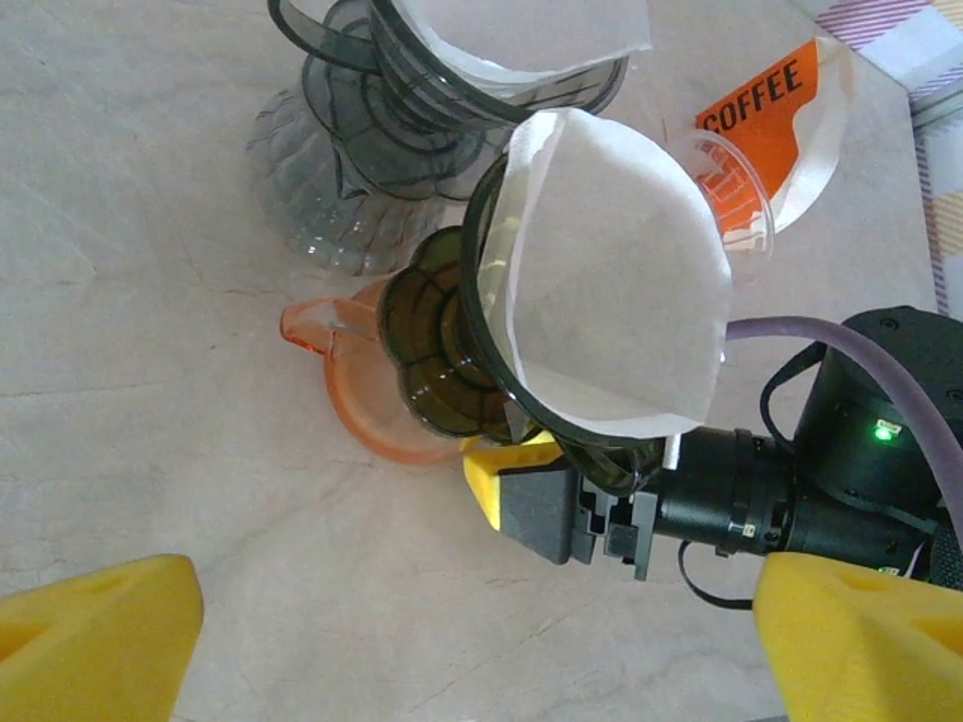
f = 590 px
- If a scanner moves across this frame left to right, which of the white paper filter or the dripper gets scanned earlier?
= the dripper
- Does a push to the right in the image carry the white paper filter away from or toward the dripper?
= away from
